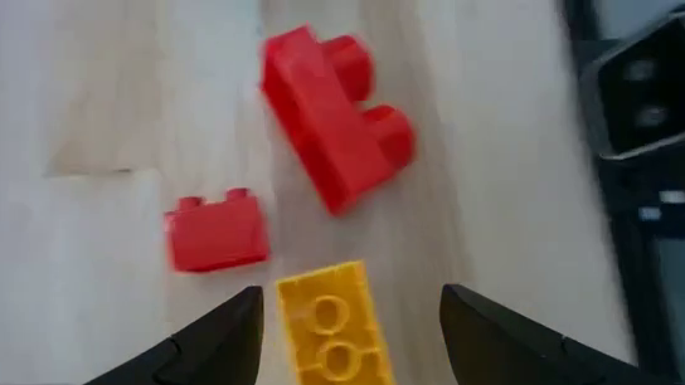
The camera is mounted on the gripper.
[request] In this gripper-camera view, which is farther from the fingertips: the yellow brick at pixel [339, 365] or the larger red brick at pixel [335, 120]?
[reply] the larger red brick
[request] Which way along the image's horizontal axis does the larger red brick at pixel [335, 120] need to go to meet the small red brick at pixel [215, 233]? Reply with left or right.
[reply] left
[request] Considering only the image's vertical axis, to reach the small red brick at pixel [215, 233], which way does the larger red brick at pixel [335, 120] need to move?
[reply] down
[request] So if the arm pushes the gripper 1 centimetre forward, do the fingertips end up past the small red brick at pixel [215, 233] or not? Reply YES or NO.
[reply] NO
